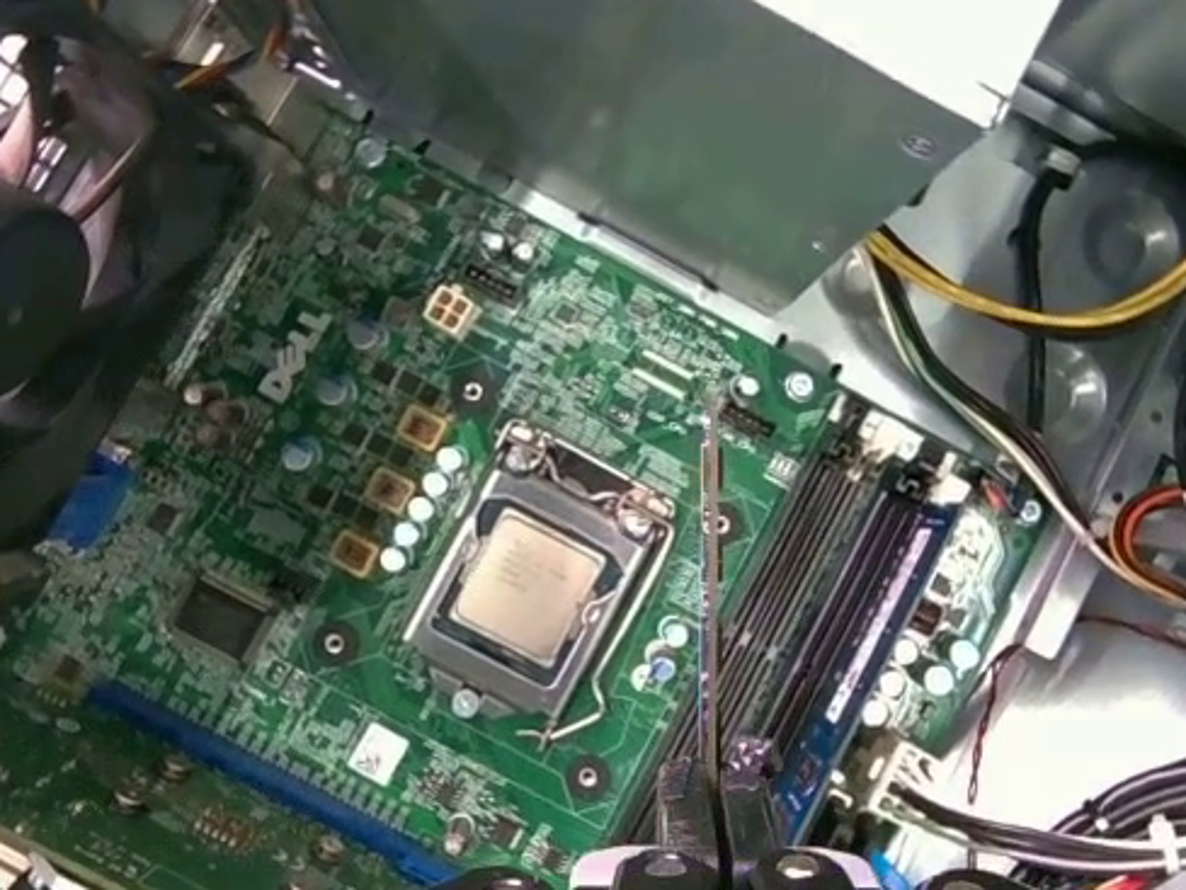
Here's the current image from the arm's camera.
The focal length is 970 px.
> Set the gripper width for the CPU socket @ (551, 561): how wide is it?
about 5.0 cm
